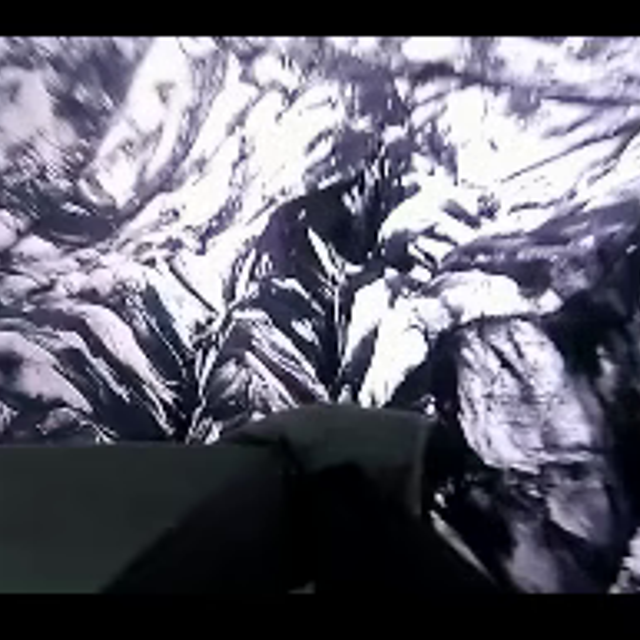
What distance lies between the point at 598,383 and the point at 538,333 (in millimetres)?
39

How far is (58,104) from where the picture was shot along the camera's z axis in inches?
19.20

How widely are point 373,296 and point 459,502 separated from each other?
0.122 m

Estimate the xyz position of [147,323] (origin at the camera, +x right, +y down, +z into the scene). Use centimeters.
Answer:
(-10.5, 0.2, 46.2)

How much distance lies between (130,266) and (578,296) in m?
0.259

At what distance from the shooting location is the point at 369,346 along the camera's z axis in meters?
0.428

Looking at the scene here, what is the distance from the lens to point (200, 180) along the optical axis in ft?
1.514

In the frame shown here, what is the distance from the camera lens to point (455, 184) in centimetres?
42.5

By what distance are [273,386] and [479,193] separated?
0.513 feet

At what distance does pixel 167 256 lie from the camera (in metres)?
0.462

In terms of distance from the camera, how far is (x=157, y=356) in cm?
45.9

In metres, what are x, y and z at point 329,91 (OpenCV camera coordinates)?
(0.006, -0.132, 0.448)

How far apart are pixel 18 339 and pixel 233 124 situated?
19.4cm

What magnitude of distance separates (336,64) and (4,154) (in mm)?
222

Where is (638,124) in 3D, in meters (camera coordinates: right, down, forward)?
(0.164, -0.101, 0.409)

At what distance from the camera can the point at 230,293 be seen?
0.451 meters

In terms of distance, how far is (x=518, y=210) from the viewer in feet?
1.362

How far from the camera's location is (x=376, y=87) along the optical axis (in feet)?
1.451
